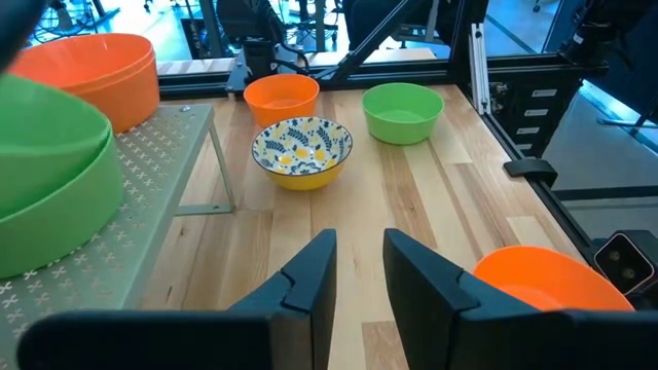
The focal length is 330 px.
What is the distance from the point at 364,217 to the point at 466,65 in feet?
1.262

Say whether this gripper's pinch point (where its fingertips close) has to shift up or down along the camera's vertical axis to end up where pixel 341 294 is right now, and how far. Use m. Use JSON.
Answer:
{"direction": "down", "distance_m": 0.081}

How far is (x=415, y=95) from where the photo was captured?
1.723 ft

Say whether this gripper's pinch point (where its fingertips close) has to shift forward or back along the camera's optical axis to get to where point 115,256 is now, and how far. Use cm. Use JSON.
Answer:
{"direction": "forward", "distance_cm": 7.8}

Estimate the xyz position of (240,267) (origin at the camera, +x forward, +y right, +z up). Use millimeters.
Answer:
(341, -93, -81)

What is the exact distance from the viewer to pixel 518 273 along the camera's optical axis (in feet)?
0.967

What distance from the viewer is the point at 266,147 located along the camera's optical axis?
423mm

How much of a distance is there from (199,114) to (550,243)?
14.76 inches

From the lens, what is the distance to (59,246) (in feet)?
0.561

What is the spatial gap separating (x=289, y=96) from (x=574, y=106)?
2305 millimetres

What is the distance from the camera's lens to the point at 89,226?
0.183 m

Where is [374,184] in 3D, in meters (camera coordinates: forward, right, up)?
(0.426, 0.056, 0.005)

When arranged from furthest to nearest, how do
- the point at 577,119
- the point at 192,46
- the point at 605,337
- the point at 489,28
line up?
1. the point at 489,28
2. the point at 192,46
3. the point at 577,119
4. the point at 605,337

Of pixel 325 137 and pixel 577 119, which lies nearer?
pixel 325 137

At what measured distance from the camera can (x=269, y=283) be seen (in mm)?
69

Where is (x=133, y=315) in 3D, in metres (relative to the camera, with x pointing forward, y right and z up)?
(0.036, -0.021, -0.014)

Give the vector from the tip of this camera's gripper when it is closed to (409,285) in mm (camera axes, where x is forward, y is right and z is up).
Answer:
(-28, 9, -5)

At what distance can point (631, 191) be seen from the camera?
1545mm

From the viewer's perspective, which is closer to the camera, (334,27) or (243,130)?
(243,130)

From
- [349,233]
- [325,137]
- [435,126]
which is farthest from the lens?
[435,126]

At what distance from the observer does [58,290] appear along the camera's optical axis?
0.569 feet

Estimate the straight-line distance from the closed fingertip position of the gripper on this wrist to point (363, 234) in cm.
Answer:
26.0

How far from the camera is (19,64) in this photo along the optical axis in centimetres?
27.3

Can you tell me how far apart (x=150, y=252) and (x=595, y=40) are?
74.3 centimetres

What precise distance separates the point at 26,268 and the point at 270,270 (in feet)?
0.642

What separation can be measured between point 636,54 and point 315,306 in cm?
265.5
